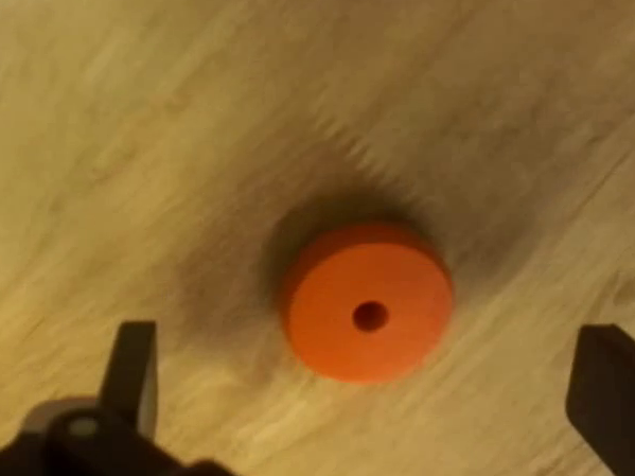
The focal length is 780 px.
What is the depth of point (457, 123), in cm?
15.8
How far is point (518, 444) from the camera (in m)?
0.195
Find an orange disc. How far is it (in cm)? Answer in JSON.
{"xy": [367, 296], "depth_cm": 16.2}
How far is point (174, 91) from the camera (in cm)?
15.3
